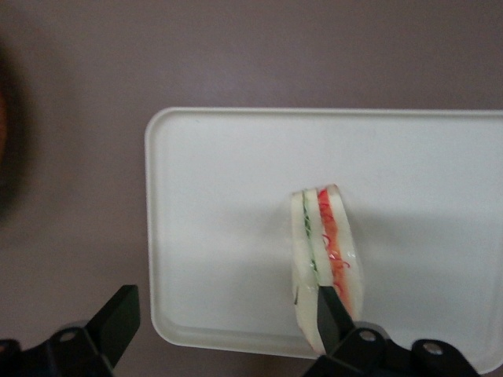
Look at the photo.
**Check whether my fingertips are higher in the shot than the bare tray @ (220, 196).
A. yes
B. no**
B

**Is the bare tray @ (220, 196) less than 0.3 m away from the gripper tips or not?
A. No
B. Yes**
B

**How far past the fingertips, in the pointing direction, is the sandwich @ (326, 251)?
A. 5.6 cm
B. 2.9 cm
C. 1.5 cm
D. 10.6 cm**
D

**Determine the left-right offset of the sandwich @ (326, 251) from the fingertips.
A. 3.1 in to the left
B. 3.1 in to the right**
B

